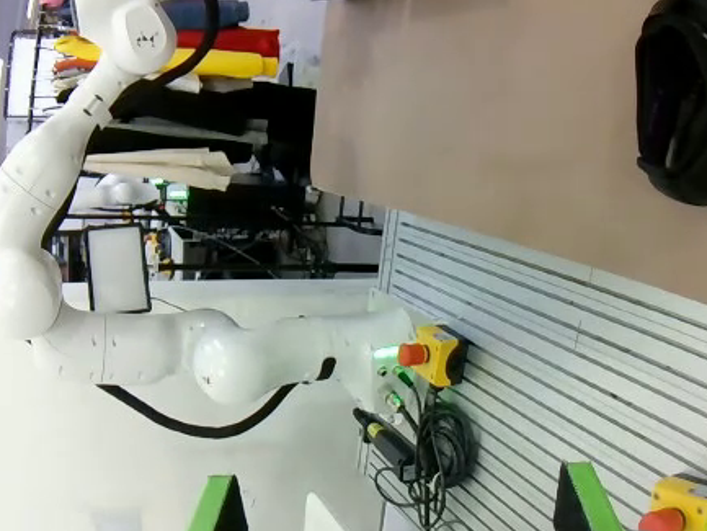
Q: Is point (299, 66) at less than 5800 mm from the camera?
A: Yes
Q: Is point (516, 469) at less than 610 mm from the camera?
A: No
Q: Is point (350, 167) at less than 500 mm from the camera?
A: No
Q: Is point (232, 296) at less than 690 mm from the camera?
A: No
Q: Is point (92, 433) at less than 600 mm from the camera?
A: No
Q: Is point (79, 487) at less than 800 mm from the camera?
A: No
